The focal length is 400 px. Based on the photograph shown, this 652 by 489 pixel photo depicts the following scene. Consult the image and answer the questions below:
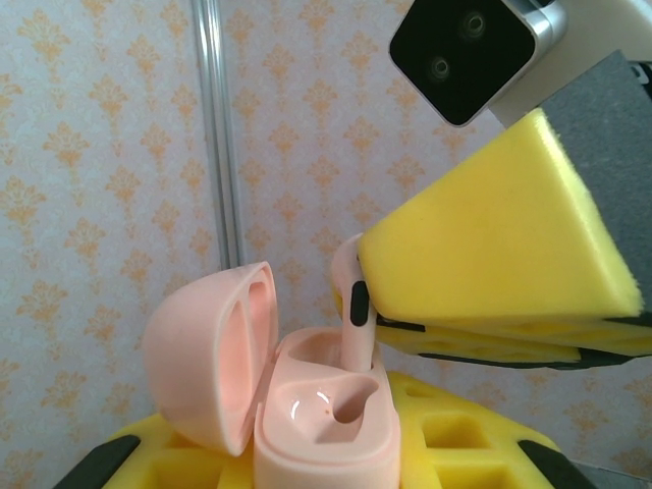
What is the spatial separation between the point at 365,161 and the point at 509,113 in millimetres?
509

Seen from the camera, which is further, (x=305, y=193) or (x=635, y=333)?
(x=305, y=193)

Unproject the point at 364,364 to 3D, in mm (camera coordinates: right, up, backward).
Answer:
(8, -21, -72)

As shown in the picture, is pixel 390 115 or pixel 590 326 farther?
pixel 390 115

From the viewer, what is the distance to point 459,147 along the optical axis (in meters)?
0.585

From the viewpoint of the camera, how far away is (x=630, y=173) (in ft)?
0.202

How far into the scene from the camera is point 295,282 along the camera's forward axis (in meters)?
0.766

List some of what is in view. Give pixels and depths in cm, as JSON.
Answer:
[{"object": "pale pink charging case", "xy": [326, 413], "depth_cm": 6.1}]

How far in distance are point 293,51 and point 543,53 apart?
1.955 feet

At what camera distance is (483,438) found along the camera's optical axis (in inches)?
2.40

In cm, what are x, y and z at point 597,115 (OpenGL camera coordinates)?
(4.5, 2.1, -6.4)

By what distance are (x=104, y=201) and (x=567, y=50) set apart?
0.570 meters

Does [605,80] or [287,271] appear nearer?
[605,80]

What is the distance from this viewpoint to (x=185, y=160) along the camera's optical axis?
0.682 m

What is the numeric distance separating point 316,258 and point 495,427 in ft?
2.198

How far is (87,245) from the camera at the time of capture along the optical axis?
53.2 cm

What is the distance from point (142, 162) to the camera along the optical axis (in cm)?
60.2

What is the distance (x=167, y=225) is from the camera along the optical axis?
656mm
